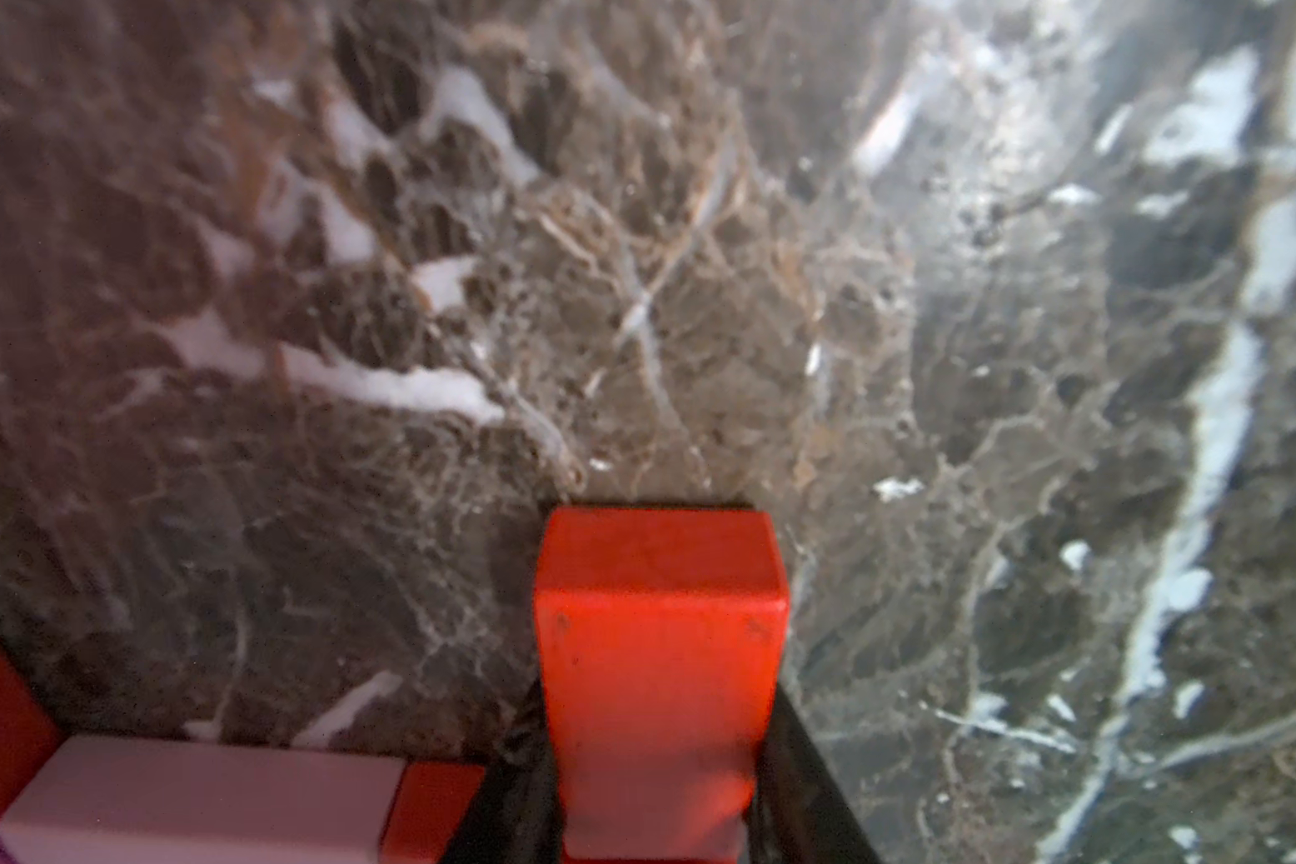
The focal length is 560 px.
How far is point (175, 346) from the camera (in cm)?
6.6
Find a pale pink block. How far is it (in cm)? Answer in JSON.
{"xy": [140, 820], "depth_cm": 9.2}
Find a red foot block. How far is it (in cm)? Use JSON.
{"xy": [662, 586], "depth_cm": 6.3}
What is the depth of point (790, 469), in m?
0.07
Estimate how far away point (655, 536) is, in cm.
7.0
